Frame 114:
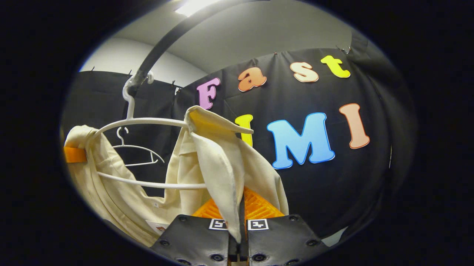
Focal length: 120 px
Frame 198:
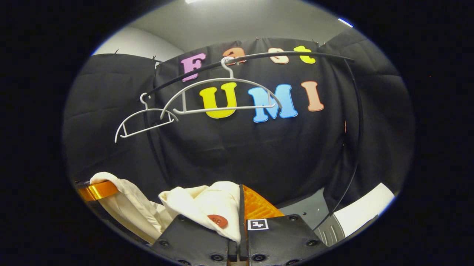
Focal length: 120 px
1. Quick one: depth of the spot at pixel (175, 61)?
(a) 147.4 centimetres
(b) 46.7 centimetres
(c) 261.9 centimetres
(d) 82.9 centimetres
(d) 82.9 centimetres
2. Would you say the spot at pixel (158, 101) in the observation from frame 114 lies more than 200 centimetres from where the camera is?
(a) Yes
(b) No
(b) No
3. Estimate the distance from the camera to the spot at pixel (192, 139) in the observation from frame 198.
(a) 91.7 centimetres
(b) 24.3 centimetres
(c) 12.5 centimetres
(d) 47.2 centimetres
(a) 91.7 centimetres
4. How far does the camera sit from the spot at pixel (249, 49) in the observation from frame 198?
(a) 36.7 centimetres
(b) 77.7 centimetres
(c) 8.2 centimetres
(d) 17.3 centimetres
(b) 77.7 centimetres
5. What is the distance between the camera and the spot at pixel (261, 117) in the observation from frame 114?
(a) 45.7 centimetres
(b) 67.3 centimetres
(b) 67.3 centimetres
